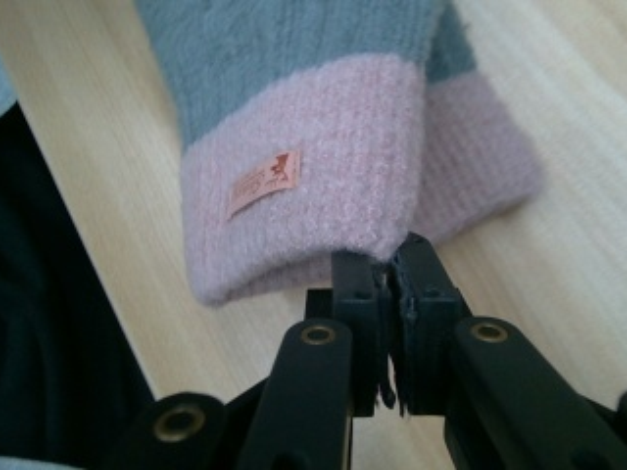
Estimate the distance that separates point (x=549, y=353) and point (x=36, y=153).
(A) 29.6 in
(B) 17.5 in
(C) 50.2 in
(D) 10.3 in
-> (D) 10.3 in
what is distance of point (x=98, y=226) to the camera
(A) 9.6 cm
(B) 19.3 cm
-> (B) 19.3 cm
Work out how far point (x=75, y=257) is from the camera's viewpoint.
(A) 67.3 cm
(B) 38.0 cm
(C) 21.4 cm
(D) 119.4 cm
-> (C) 21.4 cm
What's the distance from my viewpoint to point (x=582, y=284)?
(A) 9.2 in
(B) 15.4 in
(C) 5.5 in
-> (C) 5.5 in
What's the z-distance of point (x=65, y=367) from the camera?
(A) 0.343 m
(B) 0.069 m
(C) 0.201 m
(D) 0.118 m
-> (C) 0.201 m
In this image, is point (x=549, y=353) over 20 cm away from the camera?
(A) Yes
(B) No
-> (B) No
